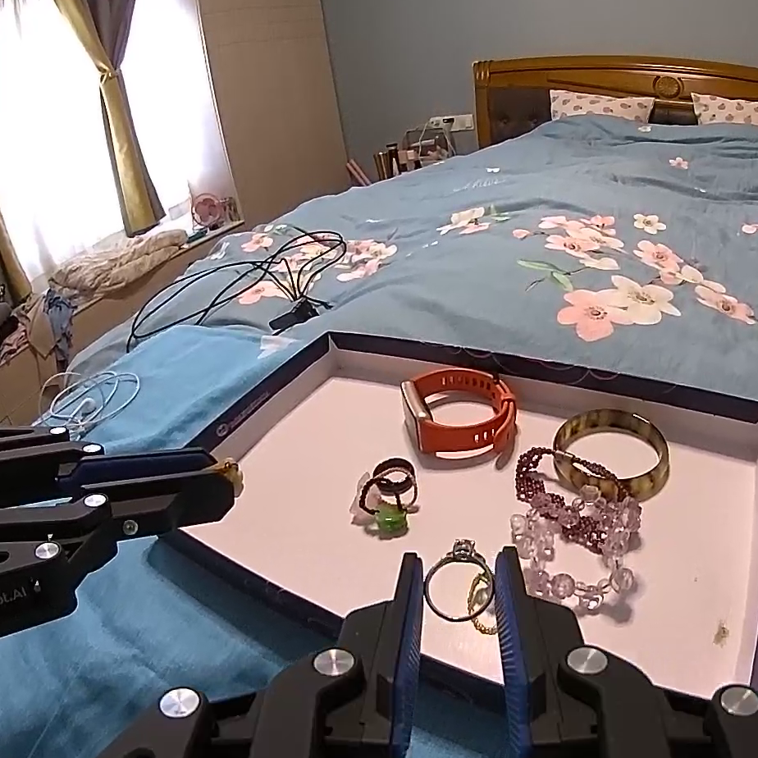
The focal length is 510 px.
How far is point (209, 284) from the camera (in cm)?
85.5
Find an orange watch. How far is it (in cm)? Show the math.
Location: (491, 433)
Edge pixels: (406, 415), (516, 403)
Span in pixels = √((516 - 406)² + (415 - 403)²) = 111 px
Real span ≈ 6.1 cm
Distance = focal length × real span / span in pixels = 510 × 6.1 / 111 = 28.0 cm
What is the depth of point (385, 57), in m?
2.075
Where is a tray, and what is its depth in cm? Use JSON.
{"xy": [696, 622], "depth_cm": 17.9}
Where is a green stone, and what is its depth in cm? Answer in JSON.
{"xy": [391, 518], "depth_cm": 23.6}
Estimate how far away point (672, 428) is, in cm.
26.2
